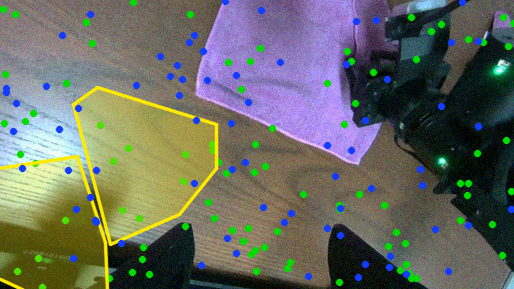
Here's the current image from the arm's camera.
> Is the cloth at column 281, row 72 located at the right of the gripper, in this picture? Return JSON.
{"result": true}
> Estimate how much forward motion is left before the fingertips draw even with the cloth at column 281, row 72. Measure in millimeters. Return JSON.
{"result_mm": 278}
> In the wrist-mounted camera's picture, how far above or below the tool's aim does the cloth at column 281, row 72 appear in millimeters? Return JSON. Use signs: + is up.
{"up_mm": 7}
